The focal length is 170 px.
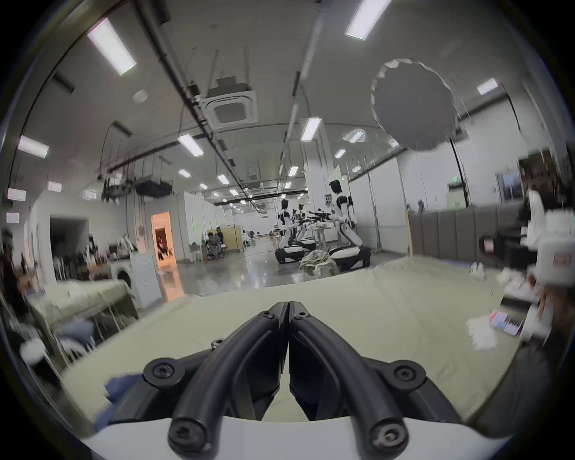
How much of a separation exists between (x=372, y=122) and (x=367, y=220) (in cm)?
579.7

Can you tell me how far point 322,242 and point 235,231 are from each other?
4.455 m

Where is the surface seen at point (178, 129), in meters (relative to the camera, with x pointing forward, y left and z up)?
(4.721, 4.056, 3.771)

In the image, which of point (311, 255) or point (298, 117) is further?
point (298, 117)

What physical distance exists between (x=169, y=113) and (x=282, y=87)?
3824mm

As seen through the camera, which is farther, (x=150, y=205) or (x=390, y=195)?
(x=150, y=205)

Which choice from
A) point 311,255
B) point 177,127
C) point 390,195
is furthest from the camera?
point 177,127

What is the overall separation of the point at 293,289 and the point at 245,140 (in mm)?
7817

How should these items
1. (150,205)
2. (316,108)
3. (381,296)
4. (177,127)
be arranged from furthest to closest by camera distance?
(150,205)
(316,108)
(177,127)
(381,296)

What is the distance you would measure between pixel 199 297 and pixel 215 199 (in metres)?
8.197

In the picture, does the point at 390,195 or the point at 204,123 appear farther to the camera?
the point at 204,123

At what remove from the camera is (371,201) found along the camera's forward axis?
3556 mm

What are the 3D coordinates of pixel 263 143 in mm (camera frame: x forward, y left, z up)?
(7493, 1191, 4237)

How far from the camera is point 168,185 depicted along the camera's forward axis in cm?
619.1

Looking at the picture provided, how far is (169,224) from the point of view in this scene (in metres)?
6.427

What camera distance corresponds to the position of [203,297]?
3.518ft

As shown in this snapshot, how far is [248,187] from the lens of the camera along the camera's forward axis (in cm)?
893.9

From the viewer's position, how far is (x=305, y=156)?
6432mm

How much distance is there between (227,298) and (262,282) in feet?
6.447

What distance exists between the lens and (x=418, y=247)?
1.115m

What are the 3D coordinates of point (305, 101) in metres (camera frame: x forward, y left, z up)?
(4.892, -0.635, 4.582)

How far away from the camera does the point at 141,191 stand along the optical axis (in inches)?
200.02

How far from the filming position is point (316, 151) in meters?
6.397
